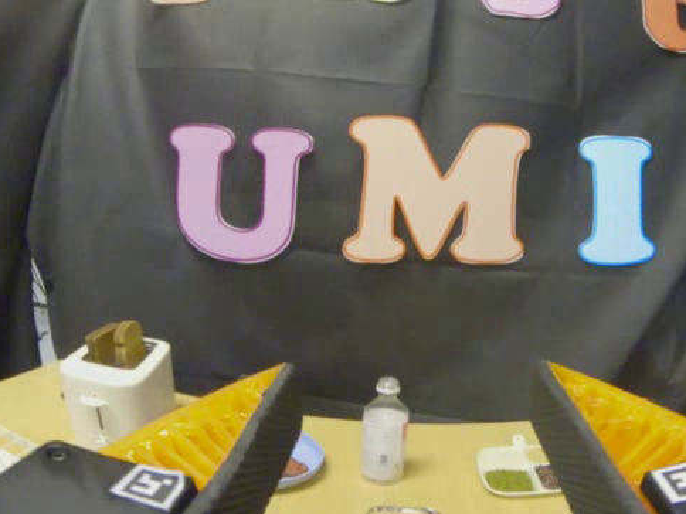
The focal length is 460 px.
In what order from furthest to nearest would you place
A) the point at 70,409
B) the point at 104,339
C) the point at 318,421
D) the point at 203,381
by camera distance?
the point at 203,381, the point at 318,421, the point at 104,339, the point at 70,409

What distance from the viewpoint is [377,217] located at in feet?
2.95

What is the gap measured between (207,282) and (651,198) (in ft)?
3.17

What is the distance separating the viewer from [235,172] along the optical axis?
3.037ft

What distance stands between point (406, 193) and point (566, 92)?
436 mm

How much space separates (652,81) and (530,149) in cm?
39.4

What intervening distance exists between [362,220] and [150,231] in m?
0.46

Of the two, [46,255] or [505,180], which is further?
[46,255]

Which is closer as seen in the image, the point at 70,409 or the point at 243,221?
the point at 70,409

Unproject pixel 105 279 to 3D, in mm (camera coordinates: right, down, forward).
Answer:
(-547, 79, 972)

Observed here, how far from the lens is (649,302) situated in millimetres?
819

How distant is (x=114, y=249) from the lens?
0.96 meters

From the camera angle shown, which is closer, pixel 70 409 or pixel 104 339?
pixel 70 409

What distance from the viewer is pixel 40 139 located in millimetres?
970

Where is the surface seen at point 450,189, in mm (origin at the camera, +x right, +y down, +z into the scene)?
(208, -151, 881)

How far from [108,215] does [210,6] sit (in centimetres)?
60.2

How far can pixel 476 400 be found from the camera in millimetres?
896

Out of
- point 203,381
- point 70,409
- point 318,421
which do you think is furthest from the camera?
point 203,381

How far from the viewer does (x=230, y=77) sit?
918mm

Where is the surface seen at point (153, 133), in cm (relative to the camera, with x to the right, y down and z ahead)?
(-43.0, -29.2, 94.1)

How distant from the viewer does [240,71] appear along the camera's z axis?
0.92 meters

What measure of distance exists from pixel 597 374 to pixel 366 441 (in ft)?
1.78

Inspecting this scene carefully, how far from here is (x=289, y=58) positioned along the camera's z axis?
0.90 metres
